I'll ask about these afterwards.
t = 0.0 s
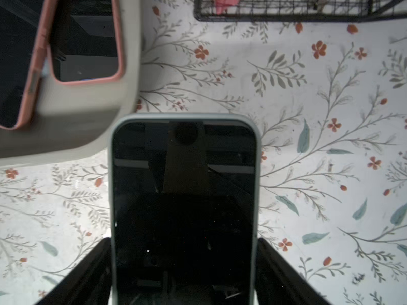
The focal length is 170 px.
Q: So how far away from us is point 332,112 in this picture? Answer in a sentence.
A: Seen from the camera, point 332,112 lies at a depth of 20.9 cm.
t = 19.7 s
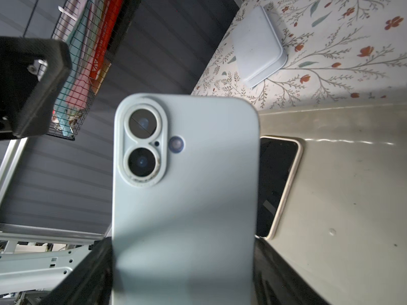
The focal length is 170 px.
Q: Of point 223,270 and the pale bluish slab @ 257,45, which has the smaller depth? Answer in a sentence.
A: Comparing point 223,270 and the pale bluish slab @ 257,45, the smaller distance from the camera belongs to point 223,270.
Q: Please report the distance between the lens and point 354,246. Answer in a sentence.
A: From the lens, point 354,246 is about 21.0 cm away.
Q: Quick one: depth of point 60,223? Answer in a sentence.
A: From the lens, point 60,223 is about 57.0 cm away.
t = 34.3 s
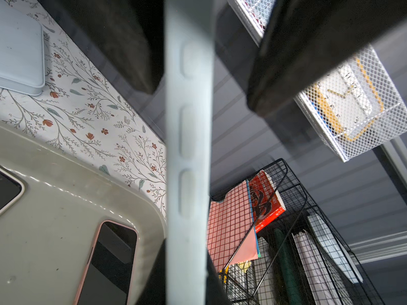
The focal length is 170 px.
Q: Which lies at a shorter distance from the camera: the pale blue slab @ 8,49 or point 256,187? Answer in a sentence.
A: Of the pale blue slab @ 8,49 and point 256,187, the one in front from the camera's view is the pale blue slab @ 8,49.
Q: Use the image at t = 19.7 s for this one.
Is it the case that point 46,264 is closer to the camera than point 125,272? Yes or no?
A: No
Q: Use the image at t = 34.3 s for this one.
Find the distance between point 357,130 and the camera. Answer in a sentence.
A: The scene depth at point 357,130 is 35.5 cm.
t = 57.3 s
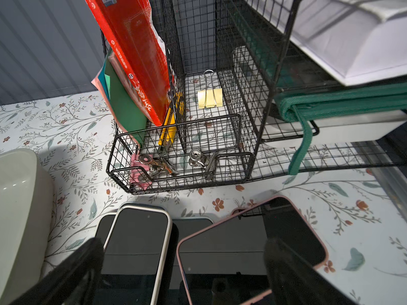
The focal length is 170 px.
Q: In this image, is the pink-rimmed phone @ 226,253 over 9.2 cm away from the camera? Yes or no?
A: Yes
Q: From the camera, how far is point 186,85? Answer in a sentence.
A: In camera coordinates, point 186,85 has a depth of 42.0 cm.
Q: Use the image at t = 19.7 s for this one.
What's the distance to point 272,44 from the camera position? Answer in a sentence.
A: Looking through the camera, point 272,44 is about 35.7 cm away.
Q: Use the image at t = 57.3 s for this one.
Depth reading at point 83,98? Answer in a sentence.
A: Seen from the camera, point 83,98 lies at a depth of 44.2 cm.
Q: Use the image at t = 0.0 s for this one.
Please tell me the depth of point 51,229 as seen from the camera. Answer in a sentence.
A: The range from the camera to point 51,229 is 18.7 cm.
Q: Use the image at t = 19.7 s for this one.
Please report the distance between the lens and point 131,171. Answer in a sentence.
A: The distance from the camera to point 131,171 comes out to 7.9 cm.
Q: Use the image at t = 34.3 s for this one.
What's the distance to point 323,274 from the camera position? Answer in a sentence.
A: Point 323,274 appears at a camera distance of 45.0 cm.
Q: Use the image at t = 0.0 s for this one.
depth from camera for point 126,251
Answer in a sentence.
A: The distance from the camera to point 126,251 comes out to 7.6 cm.
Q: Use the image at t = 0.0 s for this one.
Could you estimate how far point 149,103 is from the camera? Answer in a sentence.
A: Relative to the camera, point 149,103 sits at a depth of 18.8 cm.
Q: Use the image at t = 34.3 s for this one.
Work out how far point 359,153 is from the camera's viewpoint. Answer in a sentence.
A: The distance from the camera to point 359,153 is 35.8 cm.
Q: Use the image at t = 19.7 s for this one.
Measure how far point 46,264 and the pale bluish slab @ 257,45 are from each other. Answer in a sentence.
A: In the real scene, point 46,264 and the pale bluish slab @ 257,45 are separated by 59.2 cm, point to point.
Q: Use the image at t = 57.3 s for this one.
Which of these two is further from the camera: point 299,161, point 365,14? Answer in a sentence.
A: Of point 299,161 and point 365,14, the one farther from the camera is point 299,161.
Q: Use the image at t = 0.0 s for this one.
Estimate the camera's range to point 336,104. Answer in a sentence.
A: Along the camera's viewing axis, point 336,104 is 20.9 cm out.
